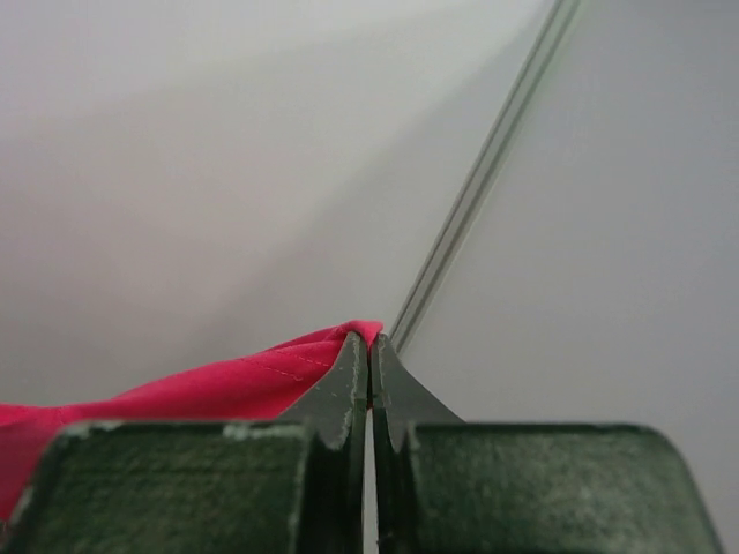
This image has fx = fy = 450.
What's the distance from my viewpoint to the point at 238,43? 20.9 in
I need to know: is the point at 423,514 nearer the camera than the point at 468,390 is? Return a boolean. True
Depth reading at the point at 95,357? 27.2 in
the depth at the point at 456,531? 1.2 in
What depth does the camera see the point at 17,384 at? 27.0 in
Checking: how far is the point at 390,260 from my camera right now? 28.5 in
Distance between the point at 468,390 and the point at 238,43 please 21.0 in
